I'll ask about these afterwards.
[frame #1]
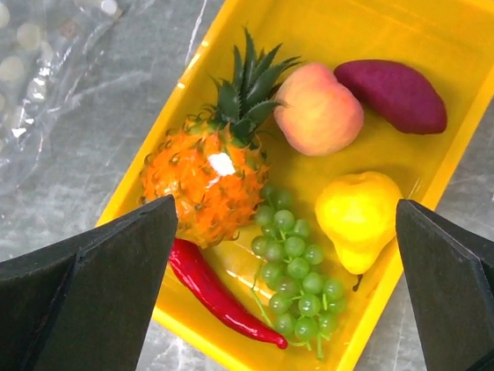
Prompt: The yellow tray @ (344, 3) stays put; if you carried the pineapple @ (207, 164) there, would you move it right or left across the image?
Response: Right

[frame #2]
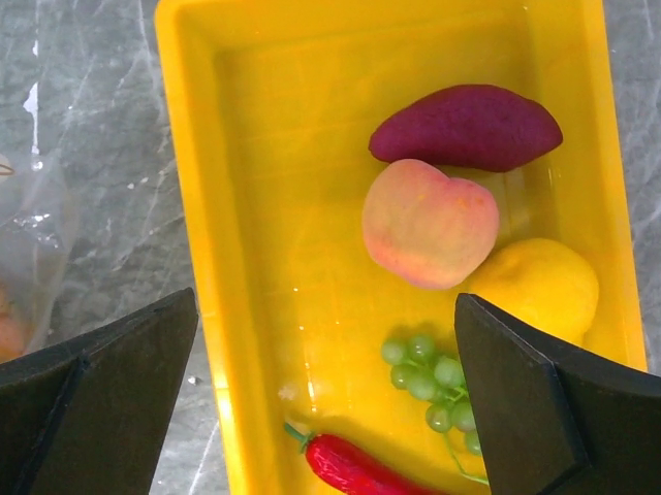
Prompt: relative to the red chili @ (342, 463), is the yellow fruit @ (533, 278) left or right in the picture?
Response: Right

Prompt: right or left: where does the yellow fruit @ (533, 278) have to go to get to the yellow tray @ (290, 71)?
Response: Left

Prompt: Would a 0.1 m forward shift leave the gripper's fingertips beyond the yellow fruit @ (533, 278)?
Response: Yes

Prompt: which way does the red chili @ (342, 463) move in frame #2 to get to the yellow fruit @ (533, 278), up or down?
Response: Up

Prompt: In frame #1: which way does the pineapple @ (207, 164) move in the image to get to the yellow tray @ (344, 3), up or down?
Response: Up

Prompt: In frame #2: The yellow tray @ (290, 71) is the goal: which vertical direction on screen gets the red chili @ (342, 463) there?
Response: Up

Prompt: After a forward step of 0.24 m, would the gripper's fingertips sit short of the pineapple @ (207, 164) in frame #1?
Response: No

